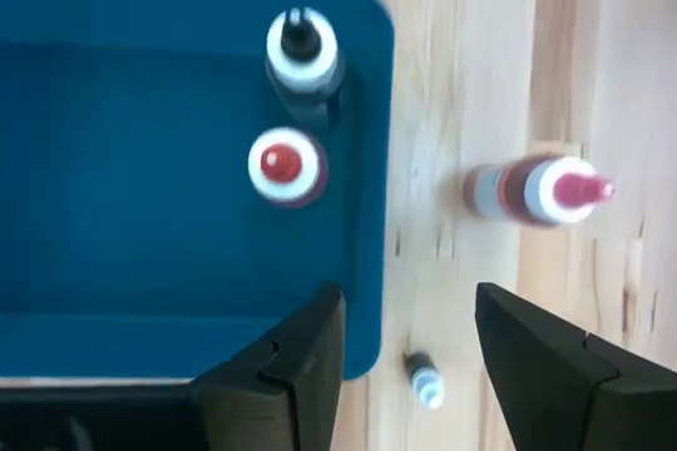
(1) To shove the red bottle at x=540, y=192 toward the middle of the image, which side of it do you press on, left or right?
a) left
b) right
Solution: b
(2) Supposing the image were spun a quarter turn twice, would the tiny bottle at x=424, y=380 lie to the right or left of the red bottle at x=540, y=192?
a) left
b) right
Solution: b
